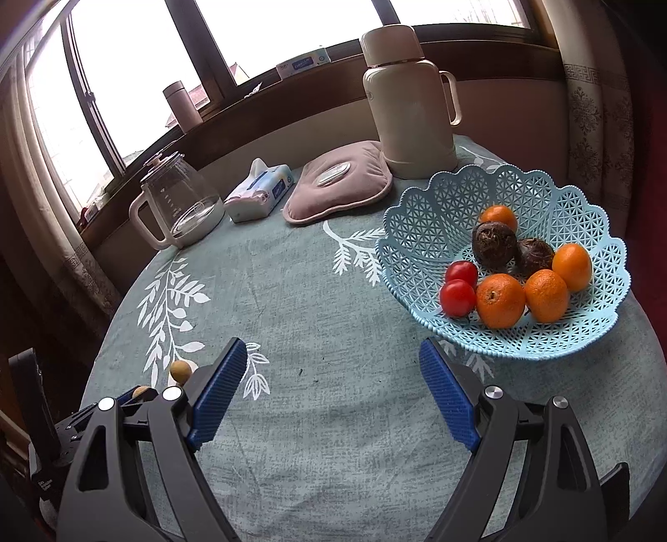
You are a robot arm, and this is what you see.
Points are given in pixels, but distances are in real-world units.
Point (x=232, y=243) and point (x=414, y=86) sit about 36.7 cm from each other.
A string stretched from point (x=223, y=88) to point (x=408, y=356) would measure 84.2 cm.
The distance between the lens and point (x=414, y=86) is 26.9 cm.
